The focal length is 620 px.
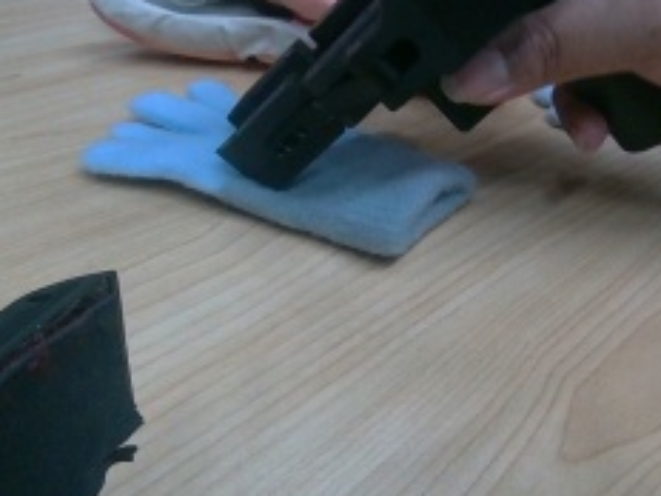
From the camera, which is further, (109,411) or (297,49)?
(297,49)

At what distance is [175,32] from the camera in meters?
0.30

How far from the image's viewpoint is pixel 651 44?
17.6 centimetres

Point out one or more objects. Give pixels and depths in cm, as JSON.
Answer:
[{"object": "grey glove", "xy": [183, 9], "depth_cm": 29.8}, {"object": "light blue glove", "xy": [368, 192], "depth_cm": 21.0}]

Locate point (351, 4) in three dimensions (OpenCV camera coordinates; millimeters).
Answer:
(8, -82, 212)

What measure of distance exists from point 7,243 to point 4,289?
2.2 centimetres

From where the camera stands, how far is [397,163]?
8.93 inches

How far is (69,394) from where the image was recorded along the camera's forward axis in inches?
2.99

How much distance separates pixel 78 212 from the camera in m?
0.21

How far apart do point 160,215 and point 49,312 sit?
0.14 metres

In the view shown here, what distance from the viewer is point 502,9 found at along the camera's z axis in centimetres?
17.0

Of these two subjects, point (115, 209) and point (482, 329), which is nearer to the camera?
point (482, 329)

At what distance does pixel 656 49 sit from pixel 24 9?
0.34m

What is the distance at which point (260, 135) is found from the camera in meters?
0.21

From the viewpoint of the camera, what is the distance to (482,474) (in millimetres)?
138

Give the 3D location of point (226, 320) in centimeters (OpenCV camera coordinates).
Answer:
(-2.9, 2.1, 17.6)

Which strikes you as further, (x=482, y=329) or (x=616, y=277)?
(x=616, y=277)

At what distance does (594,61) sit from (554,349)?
8.6 centimetres
